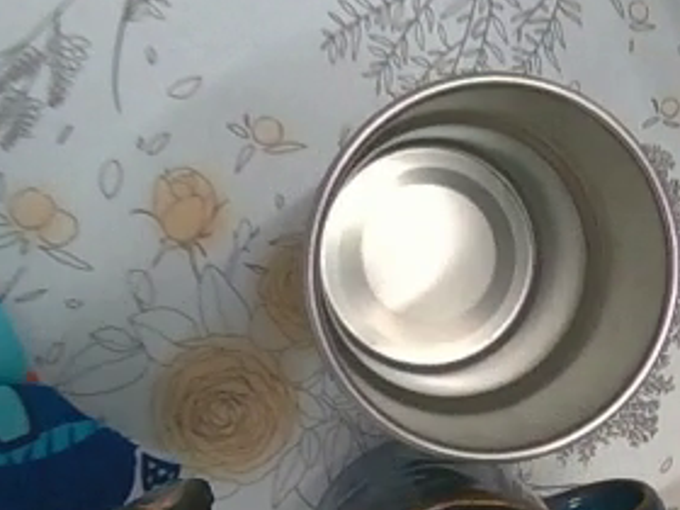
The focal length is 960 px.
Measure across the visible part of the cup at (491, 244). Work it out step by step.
True size: about 7.7 cm
Edges: (491, 76), (491, 460)
Apparent size = 460 - 76 = 384 px
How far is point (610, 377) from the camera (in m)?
0.210
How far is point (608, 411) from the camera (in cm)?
20.0
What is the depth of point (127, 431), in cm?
26.0
